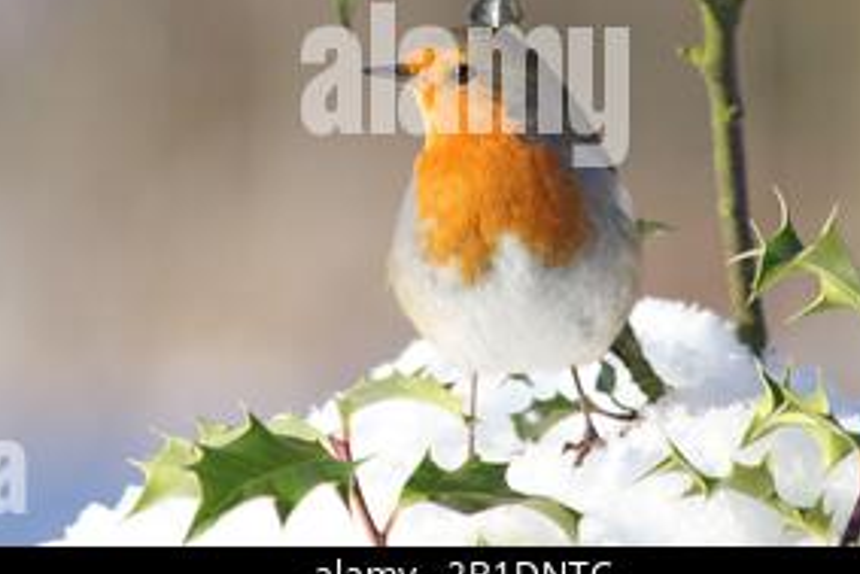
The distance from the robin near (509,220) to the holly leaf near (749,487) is 13.0 centimetres.
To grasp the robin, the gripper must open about 7.0 centimetres.
